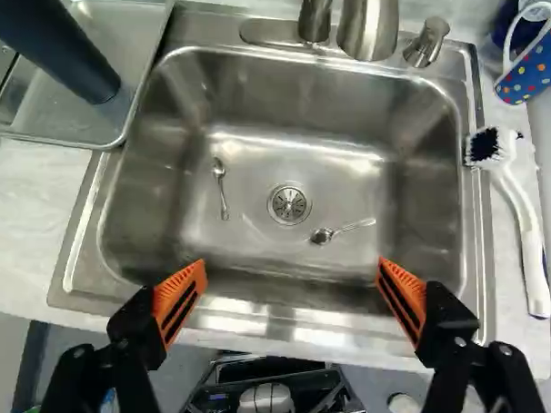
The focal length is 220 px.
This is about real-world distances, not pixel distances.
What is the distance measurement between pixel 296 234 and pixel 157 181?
1.046ft

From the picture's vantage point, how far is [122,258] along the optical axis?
13.64 inches

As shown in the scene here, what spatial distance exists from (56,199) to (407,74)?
614 millimetres

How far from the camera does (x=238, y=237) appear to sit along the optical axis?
538 mm

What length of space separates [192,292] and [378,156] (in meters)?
0.537

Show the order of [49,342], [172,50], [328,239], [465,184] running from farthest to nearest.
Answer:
[49,342]
[328,239]
[172,50]
[465,184]

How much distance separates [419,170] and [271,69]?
0.356 m

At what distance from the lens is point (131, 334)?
107mm

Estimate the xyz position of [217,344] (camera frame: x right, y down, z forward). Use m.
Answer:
(-0.078, 0.189, 0.294)

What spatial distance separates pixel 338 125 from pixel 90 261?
0.532 m

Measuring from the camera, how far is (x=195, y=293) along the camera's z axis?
16.9 cm

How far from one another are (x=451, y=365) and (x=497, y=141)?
0.356 meters

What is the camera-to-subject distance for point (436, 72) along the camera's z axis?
38.2 cm

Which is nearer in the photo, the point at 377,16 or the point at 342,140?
the point at 377,16

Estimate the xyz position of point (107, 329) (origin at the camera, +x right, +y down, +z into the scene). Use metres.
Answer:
(-0.081, 0.059, 0.106)

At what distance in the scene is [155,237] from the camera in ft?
1.462

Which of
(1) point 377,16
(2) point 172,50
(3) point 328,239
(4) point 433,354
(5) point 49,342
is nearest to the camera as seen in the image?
(4) point 433,354

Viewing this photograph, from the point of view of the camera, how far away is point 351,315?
29.2 centimetres

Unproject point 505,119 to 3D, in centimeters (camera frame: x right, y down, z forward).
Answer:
(40.6, -15.5, 35.4)

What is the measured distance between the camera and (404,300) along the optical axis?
0.130 meters

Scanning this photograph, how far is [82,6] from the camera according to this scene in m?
0.436

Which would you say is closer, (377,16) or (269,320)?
(377,16)
